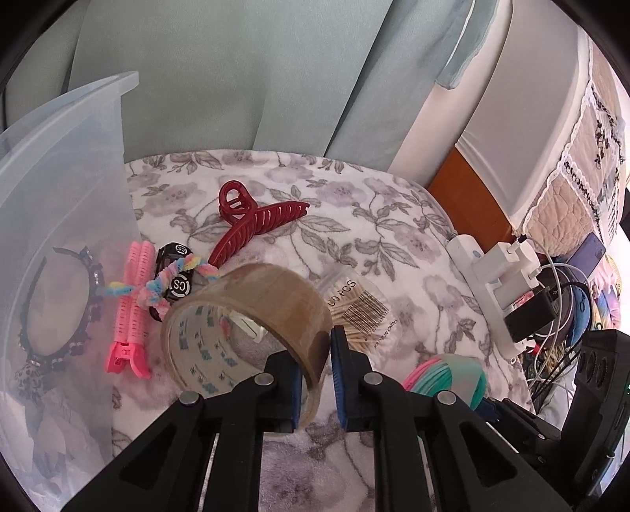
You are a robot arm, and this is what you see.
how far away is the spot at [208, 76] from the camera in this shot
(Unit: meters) I'd say 0.196 meters.
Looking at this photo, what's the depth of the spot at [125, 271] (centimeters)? The depth is 14.4 centimeters.
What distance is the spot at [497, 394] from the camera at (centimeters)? 18.8 centimeters from the camera.
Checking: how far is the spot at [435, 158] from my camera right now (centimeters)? It's 38.6 centimeters away.
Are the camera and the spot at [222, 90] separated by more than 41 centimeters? no
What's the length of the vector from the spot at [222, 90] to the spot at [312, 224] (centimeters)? That's roughly 21.0 centimeters.
